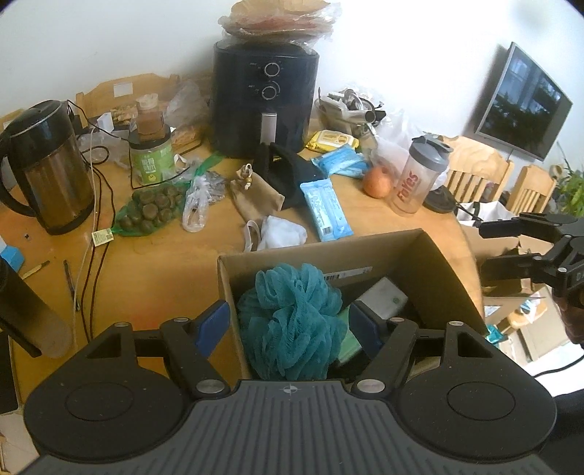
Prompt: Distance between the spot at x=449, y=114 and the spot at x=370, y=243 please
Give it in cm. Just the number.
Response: 112.7

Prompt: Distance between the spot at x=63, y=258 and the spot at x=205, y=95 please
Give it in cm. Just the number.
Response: 58.9

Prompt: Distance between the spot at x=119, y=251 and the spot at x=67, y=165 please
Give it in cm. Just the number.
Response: 20.3

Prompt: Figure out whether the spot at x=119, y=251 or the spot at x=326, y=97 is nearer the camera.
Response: spot at x=119, y=251

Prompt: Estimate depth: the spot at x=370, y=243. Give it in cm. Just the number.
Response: 29.9

